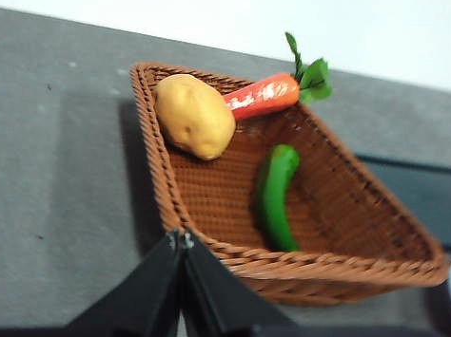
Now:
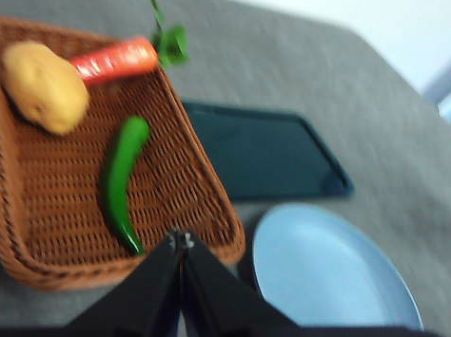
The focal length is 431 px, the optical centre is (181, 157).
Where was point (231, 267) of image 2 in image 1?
[426, 311]
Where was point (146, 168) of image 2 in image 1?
[298, 198]
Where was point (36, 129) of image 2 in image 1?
[184, 156]
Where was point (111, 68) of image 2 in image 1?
[255, 102]
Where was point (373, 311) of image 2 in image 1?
out of view
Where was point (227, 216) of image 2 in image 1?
[418, 232]
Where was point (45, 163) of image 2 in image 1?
[194, 185]
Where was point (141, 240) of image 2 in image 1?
hidden
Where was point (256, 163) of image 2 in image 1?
[425, 208]
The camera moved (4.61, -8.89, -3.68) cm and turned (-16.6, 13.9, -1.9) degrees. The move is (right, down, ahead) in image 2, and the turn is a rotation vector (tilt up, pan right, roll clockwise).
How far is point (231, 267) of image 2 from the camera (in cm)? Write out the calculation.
In image 1: (426, 311)
Lens distortion: small
Corrected for the turn = (426, 311) rotated by (16.6, -13.9, 1.9) degrees = (290, 177)
Parallax in y = 177 - 267 = -90 px
Pixels from centre = 177 - 157 = 20 px
Depth = (focal length × move down - pixels from centre × move ahead) / parallax = (431 × (-8.89) - 20 × (-3.68)) / (-90) = (-3831.59 - (-73.6)) / (-90) = -3757.99 / (-90) = 41.8 cm
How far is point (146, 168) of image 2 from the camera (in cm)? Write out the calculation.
In image 1: (298, 198)
Lens distortion: small
Corrected for the turn = (298, 198) rotated by (16.6, -13.9, 1.9) degrees = (192, 74)
Parallax in y = 74 - 168 = -94 px
Pixels from centre = 74 - 157 = -83 px
Depth = (focal length × move down - pixels from centre × move ahead) / parallax = (431 × (-8.89) - (-83) × (-3.68)) / (-94) = (-3831.59 - 305.44) / (-94) = -4137.03 / (-94) = 44.0 cm
